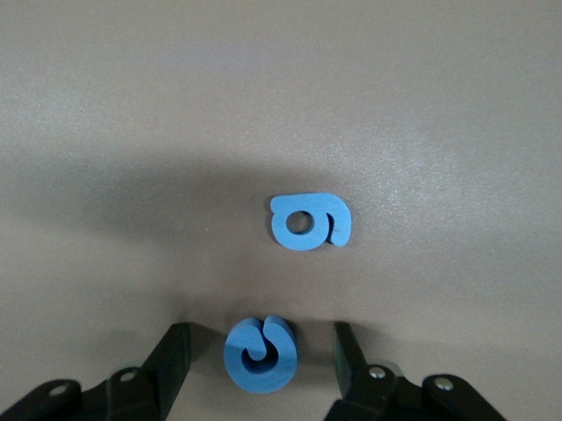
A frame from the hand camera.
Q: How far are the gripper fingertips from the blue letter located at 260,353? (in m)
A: 0.020 meters
